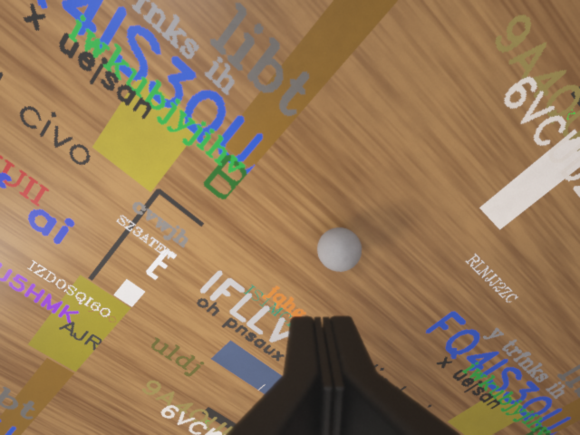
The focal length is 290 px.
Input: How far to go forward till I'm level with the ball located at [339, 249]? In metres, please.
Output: 0.07 m.
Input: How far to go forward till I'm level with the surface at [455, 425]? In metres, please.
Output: 0.10 m.
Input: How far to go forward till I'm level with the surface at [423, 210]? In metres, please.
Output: 0.09 m.
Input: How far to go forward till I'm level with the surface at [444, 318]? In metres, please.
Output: 0.10 m.
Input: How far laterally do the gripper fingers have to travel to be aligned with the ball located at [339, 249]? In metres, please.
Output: Right 0.02 m.
